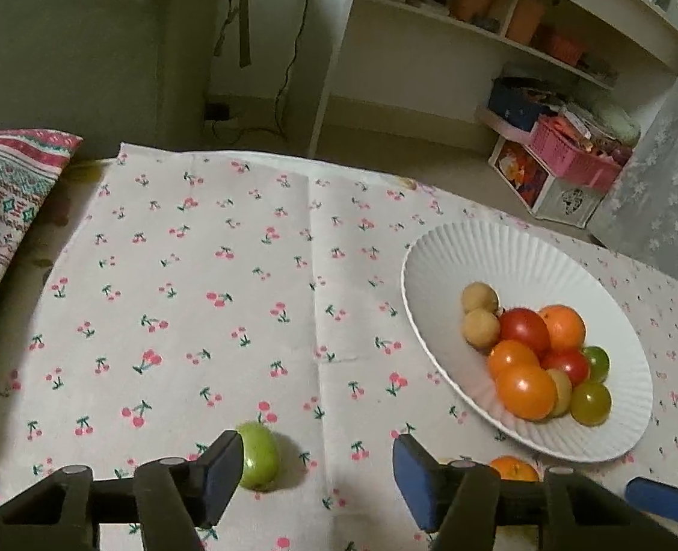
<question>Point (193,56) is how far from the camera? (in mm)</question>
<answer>494 mm</answer>
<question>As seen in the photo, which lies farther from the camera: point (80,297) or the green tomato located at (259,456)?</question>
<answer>point (80,297)</answer>
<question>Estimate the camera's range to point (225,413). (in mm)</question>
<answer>229 mm</answer>
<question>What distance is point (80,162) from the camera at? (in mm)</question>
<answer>362 mm</answer>
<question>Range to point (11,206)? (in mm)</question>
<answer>254 mm</answer>
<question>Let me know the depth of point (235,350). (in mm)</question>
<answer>260 mm</answer>
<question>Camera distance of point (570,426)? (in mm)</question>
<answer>242 mm</answer>
